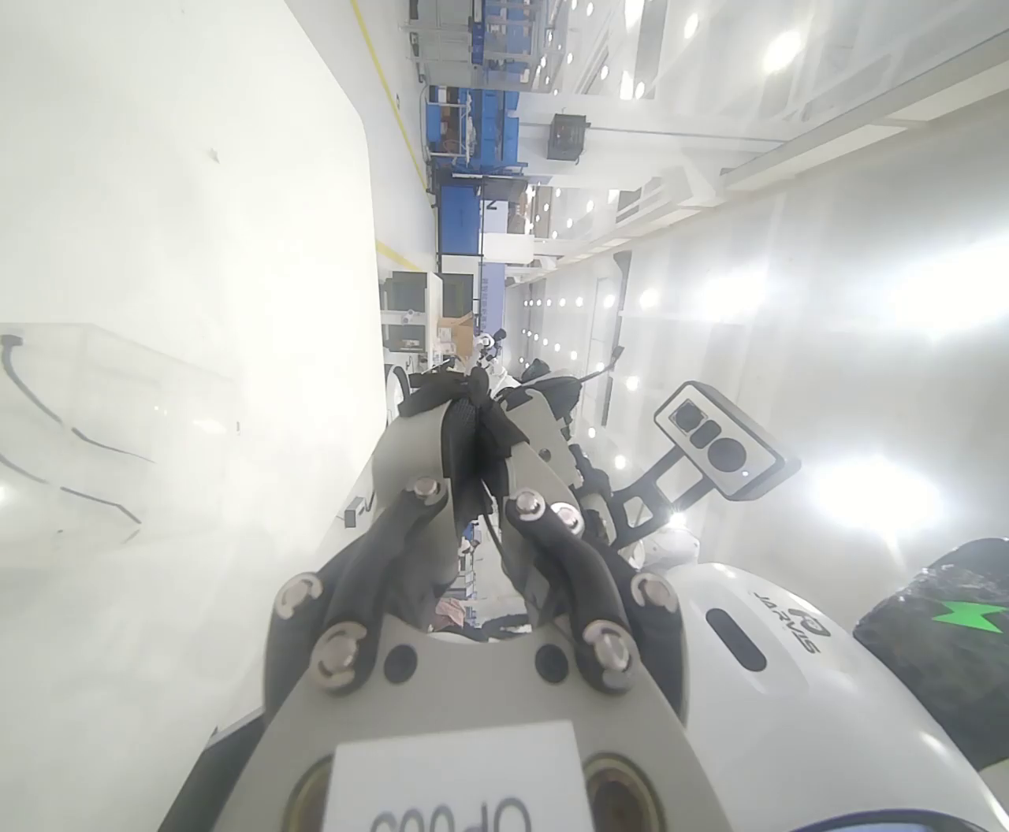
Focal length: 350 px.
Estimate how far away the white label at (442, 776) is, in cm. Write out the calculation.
Physical size ~ 3.5 cm
Opposite edges: (332, 776), (582, 776)
Apparent size = 582 - 332 = 250 px
Distance = focal length * physical size / apparent size = 350 * 3.5 / 250 = 4.9 cm
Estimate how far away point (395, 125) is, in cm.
336.6
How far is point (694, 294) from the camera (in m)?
5.005
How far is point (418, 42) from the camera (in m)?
3.928
